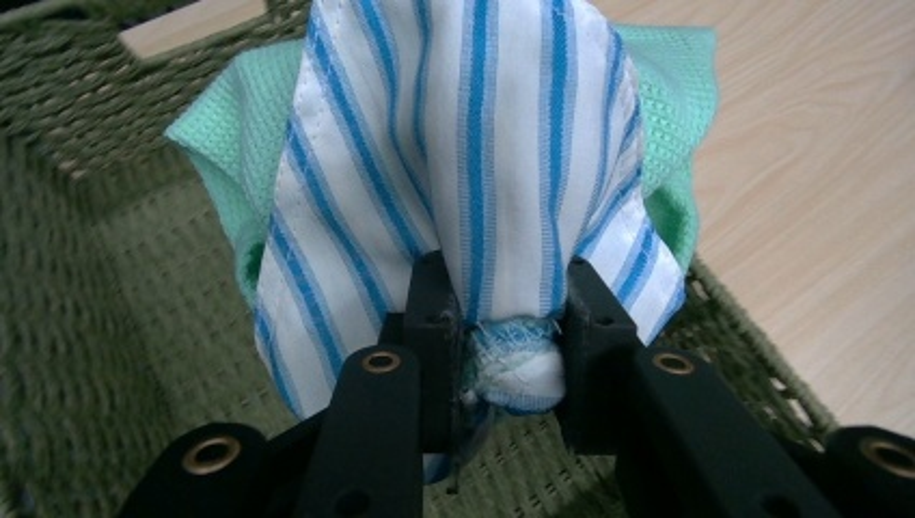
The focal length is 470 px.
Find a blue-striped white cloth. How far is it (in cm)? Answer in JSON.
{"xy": [462, 152], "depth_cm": 8.2}
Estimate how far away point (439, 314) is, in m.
0.079
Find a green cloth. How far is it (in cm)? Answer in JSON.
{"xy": [229, 128], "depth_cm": 13.0}
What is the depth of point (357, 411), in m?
0.061
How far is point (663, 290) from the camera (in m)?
0.108
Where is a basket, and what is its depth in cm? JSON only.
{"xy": [132, 363], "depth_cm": 26.3}
